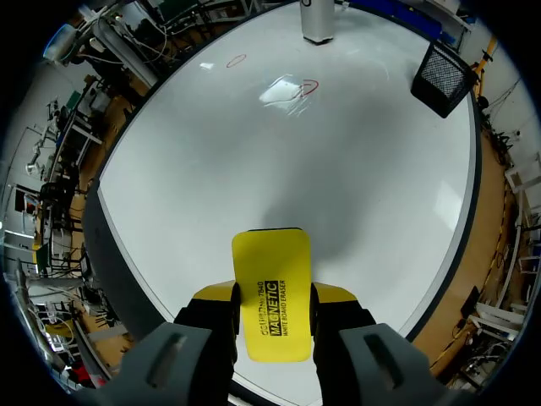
### The eraser at pixel 272,258 is how far from the camera? Reply in plain English.
The eraser at pixel 272,258 has a depth from the camera of 9.8 cm.

### From the eraser at pixel 272,258, how far is the spot at pixel 216,106? Reply in plain English.
The straight-line distance between the eraser at pixel 272,258 and the spot at pixel 216,106 is 22.3 cm.

### Give an estimate of the distance between the spot at pixel 321,267 and the spot at pixel 128,232. Reply in plain English.
Going straight from the spot at pixel 321,267 to the spot at pixel 128,232 covers 27.6 cm.

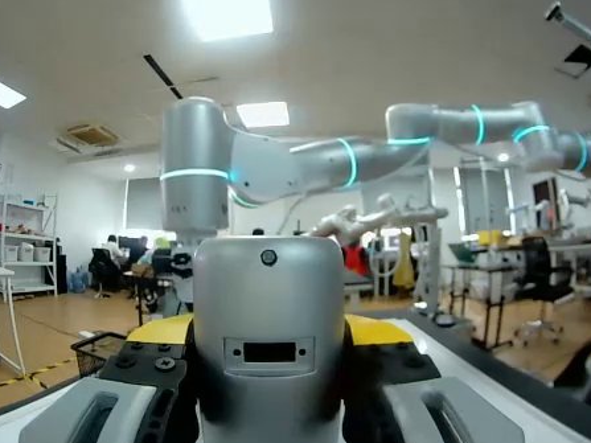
### The probe at pixel 269,400 is how far from the camera? Reply in plain English.
The probe at pixel 269,400 has a depth from the camera of 7.2 cm.

### From the probe at pixel 269,400, how far is the spot at pixel 115,77? Reply in plain English.
The straight-line distance between the probe at pixel 269,400 and the spot at pixel 115,77 is 310.7 cm.

### Give an estimate of the distance between the spot at pixel 398,279 and the spot at pixel 62,345. Reply in plain English.
Going straight from the spot at pixel 398,279 to the spot at pixel 62,345 covers 427.6 cm.

